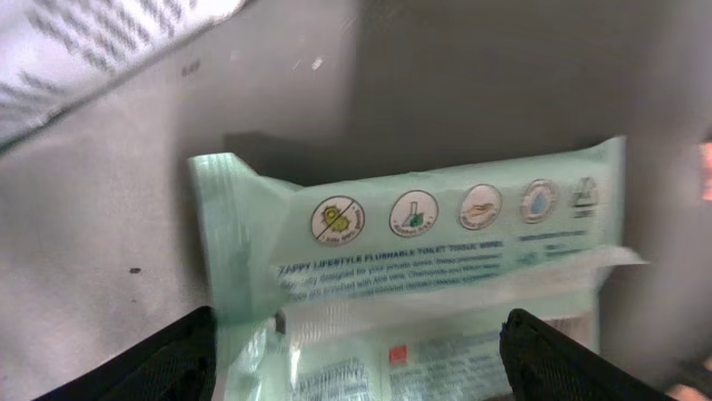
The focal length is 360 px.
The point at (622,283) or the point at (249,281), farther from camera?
point at (622,283)
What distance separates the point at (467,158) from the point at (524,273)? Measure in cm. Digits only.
4.0
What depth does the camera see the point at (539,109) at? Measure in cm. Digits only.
11.2
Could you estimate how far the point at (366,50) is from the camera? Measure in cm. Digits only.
10.0
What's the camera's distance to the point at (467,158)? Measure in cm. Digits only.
11.1
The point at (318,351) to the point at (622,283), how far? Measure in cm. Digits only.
11.1
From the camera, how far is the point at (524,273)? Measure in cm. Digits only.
11.3
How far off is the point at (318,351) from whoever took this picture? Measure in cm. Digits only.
10.0
